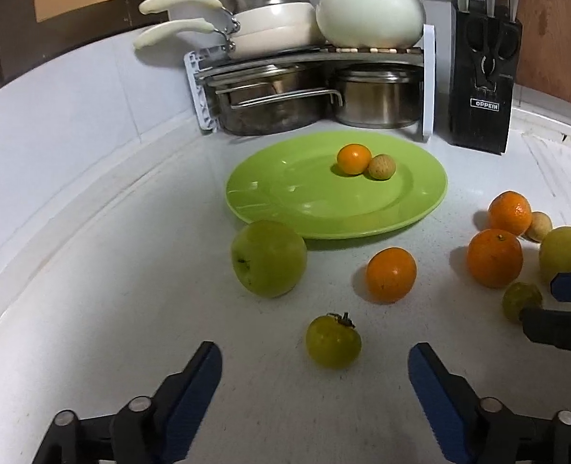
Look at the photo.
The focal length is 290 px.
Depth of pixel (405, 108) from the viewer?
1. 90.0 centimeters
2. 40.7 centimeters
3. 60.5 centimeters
2. 40.7 centimeters
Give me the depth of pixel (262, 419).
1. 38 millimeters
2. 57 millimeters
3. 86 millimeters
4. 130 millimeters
4. 130 millimeters
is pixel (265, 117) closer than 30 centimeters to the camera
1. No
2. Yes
1. No
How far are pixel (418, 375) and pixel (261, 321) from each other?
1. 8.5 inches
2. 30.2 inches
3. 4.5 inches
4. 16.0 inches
3. 4.5 inches
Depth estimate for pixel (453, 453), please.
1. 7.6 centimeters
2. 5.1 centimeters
2. 5.1 centimeters
